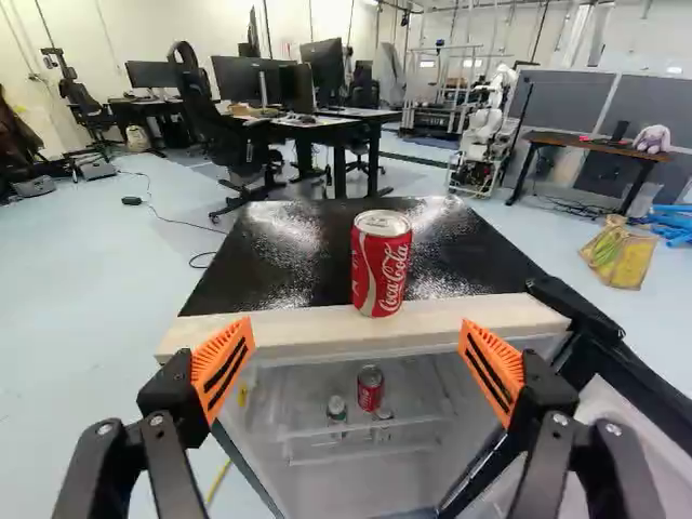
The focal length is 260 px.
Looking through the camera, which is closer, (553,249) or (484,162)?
(553,249)

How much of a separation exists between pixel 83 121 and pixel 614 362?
6707 millimetres

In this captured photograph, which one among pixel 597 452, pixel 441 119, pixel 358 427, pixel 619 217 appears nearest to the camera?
pixel 597 452

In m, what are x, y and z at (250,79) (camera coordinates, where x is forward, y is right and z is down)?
(2.415, -1.000, -1.808)

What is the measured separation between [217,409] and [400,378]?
0.607 metres

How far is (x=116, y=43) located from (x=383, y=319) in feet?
21.061

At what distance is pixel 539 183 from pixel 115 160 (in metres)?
5.966

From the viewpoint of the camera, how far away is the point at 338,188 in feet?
7.324

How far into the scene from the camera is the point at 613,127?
2.368 m

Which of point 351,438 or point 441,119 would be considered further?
point 441,119

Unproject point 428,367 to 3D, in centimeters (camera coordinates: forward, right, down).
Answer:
(68.9, 19.4, 25.8)

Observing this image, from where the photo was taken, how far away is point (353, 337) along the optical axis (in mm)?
269

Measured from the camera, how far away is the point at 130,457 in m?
0.103

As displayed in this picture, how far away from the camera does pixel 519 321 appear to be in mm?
281

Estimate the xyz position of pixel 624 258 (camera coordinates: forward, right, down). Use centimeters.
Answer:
(154.7, 164.4, -7.2)

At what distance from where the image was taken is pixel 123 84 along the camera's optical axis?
4.252 metres

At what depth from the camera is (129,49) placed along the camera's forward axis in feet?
13.229

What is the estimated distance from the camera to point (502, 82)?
2367mm

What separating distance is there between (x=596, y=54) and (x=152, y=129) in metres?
6.299

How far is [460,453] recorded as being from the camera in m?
0.574

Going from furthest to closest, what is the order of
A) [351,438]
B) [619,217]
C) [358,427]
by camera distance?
[619,217] → [351,438] → [358,427]

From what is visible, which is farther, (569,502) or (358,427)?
(358,427)

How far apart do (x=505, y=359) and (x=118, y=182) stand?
4.317 metres
